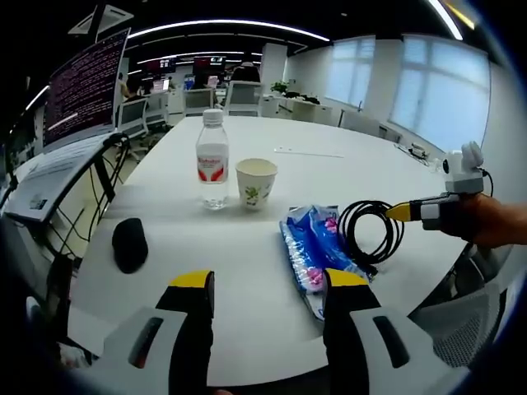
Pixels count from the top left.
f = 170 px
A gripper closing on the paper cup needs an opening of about 59 mm.
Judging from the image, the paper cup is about 94 mm long.
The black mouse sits 198 mm from the camera.
